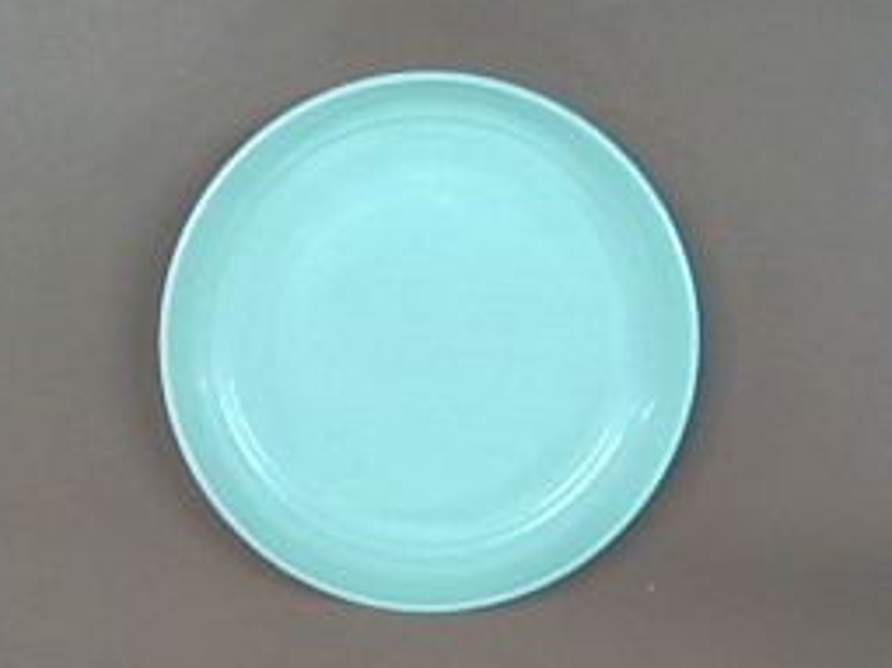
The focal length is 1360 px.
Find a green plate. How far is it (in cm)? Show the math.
Location: (428, 306)
Endpoints: (162, 342), (697, 342)
Size in pixels = 697 − 162 = 535 px
True size ≈ 19.8 cm
Distance = focal length × true size / size in pixels = 1360 × 19.8 / 535 = 50.3 cm
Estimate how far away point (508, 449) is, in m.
0.526
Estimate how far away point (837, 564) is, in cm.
54.3
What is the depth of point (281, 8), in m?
0.496
